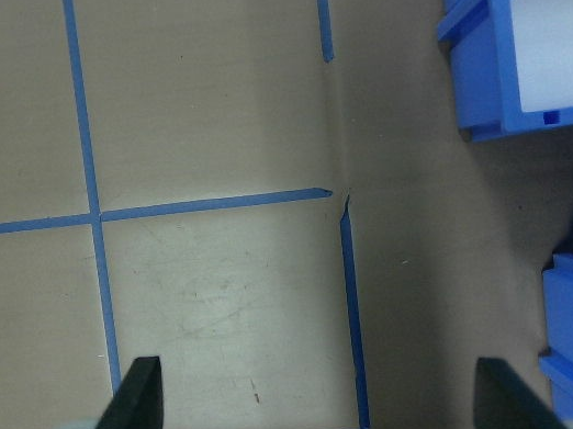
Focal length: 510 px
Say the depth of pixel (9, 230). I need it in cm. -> 49.1
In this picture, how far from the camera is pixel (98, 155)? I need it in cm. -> 48.3
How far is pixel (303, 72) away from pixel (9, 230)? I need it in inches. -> 12.8
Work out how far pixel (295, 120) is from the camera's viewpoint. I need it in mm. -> 476
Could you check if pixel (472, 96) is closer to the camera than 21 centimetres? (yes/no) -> no
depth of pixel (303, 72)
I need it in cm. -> 47.3
